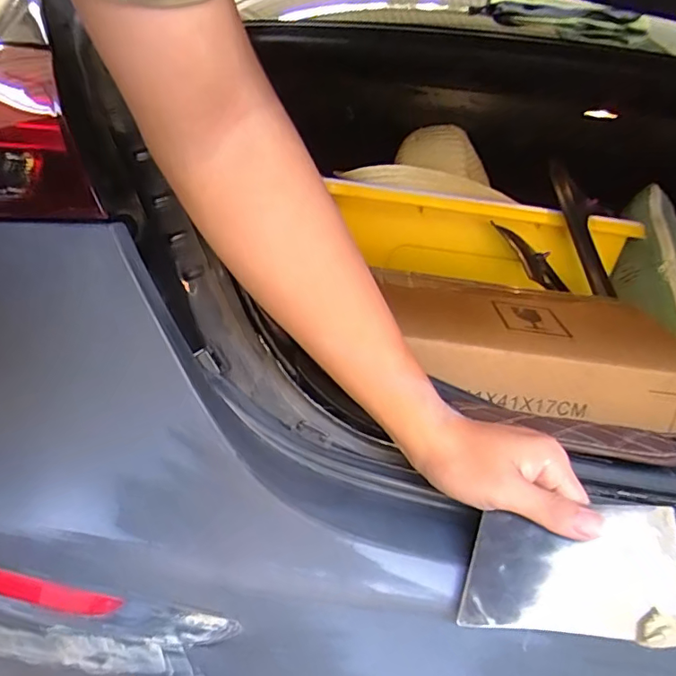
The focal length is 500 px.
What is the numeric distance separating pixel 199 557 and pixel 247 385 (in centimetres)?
13.6

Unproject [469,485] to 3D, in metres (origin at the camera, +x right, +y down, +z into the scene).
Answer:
(0.083, 0.094, 0.309)

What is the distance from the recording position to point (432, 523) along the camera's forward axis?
34.9 cm

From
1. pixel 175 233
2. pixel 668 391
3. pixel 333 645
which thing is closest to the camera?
pixel 333 645

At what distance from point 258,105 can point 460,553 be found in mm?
304

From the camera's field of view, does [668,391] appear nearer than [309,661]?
No

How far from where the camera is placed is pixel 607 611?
27.4cm

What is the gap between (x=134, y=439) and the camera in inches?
13.66

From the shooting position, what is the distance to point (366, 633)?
0.306 metres

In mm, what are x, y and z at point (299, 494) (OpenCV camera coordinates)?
(-27, 111, 346)

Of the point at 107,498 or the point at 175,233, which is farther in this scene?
the point at 175,233

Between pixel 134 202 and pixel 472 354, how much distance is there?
35.1cm

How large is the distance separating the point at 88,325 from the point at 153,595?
190 millimetres

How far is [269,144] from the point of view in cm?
30.0

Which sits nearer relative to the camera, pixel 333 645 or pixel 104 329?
pixel 333 645

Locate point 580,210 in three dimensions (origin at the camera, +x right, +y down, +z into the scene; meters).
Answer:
(0.393, -0.204, 0.823)

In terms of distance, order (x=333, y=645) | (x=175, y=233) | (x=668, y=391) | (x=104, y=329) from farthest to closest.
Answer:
(x=668, y=391) → (x=175, y=233) → (x=104, y=329) → (x=333, y=645)

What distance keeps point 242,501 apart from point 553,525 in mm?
200

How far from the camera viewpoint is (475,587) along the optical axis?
29.7 cm

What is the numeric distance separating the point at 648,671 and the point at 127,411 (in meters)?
0.383

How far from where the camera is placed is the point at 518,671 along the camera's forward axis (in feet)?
0.979

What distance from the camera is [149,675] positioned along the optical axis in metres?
0.335

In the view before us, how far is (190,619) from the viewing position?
325mm
